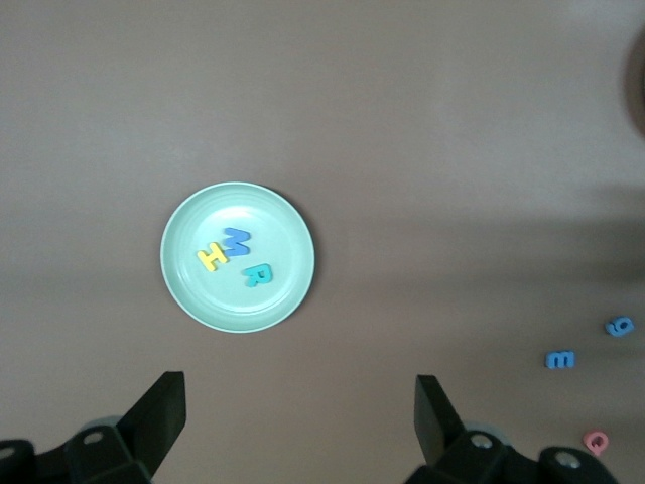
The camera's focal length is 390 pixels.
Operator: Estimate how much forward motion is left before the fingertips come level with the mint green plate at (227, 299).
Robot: around 36.7 centimetres
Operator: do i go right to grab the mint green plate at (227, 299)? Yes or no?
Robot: no
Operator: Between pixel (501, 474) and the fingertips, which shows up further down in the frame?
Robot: pixel (501, 474)
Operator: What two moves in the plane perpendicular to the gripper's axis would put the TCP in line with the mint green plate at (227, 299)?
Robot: left by 12.5 centimetres / down by 4.3 centimetres
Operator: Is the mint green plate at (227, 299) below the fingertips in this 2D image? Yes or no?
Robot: no
